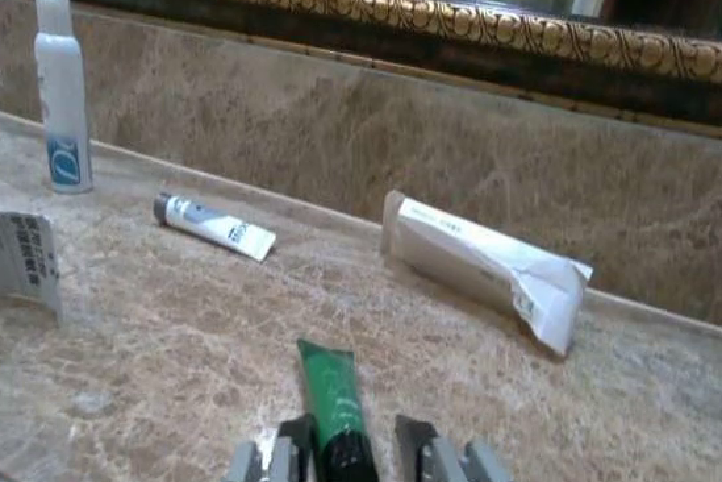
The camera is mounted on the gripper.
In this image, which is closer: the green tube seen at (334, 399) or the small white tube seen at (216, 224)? the green tube
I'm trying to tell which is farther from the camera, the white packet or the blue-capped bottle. the blue-capped bottle
